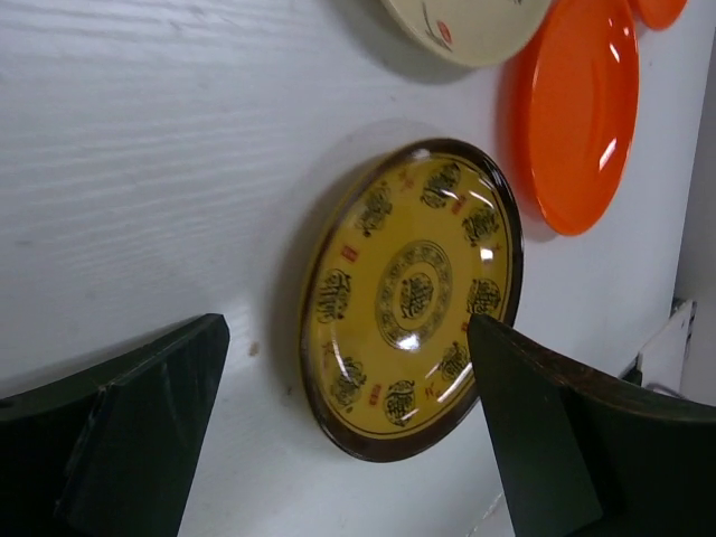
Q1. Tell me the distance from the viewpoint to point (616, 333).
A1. 44.2 centimeters.

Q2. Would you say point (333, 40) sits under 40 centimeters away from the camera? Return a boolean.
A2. True

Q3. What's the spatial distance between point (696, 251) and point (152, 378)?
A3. 69.9 centimeters.

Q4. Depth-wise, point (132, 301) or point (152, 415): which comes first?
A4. Point (152, 415).

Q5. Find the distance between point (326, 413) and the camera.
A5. 17.5 centimeters.

